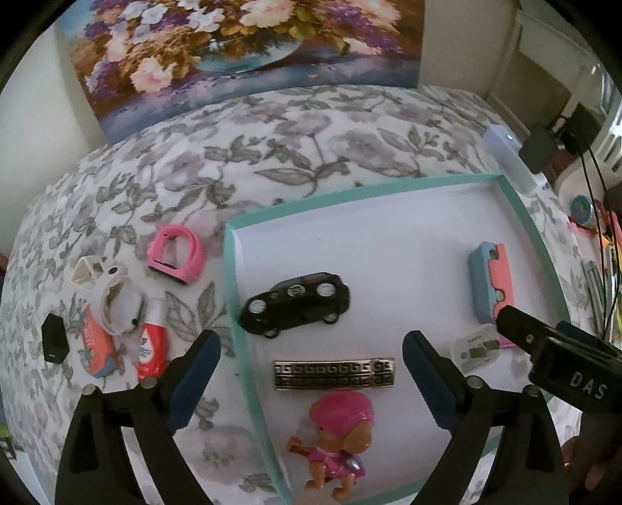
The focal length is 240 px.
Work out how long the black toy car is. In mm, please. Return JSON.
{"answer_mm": 72}
